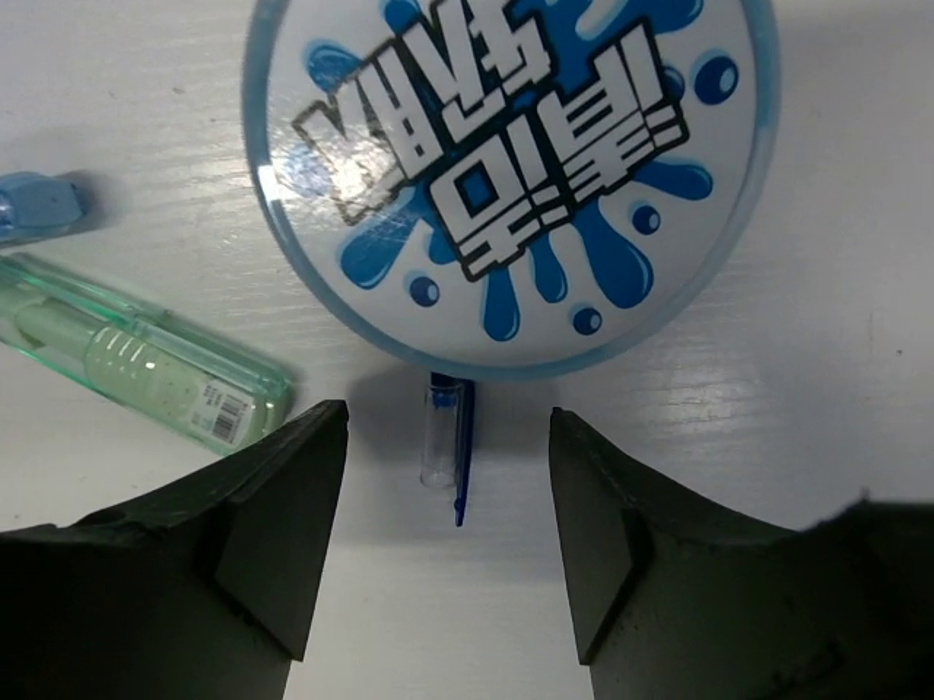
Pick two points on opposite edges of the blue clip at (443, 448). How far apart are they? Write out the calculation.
Physical size ≈ 1.3 cm
Edges: (423, 447), (471, 451)
Size in the image = sqrt((471 - 423)^2 + (451 - 447)^2) = 48 px
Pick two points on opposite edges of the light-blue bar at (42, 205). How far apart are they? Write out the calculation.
Physical size ≈ 1.5 cm
Edges: (42, 174), (42, 239)
Size in the image = 239 - 174 = 65 px
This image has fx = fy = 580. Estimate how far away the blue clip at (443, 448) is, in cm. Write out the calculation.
Distance from the camera = focal length * physical size / size in the image = 580 * 1.3 / 48 = 15.7 cm
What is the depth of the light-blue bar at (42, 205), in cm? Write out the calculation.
Distance from the camera = focal length * physical size / size in the image = 580 * 1.5 / 65 = 13.4 cm
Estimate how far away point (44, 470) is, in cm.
17.0
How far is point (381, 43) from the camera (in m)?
0.07
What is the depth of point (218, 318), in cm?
15.1
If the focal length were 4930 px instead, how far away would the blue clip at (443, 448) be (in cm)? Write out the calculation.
Distance from the camera = focal length * physical size / size in the image = 4930 * 1.3 / 48 = 133.5 cm
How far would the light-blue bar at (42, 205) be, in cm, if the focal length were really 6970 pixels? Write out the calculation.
Distance from the camera = focal length * physical size / size in the image = 6970 * 1.5 / 65 = 160.8 cm
